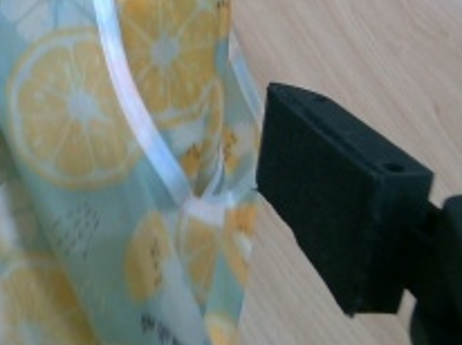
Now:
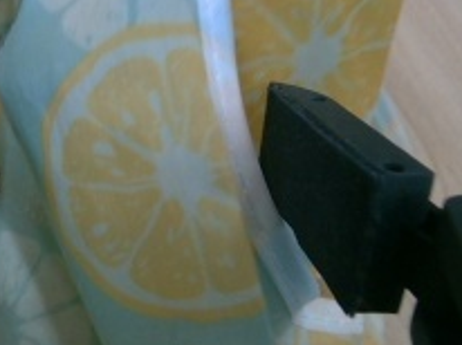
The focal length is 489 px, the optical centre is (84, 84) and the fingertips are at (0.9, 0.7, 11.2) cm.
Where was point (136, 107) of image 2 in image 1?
[57, 71]
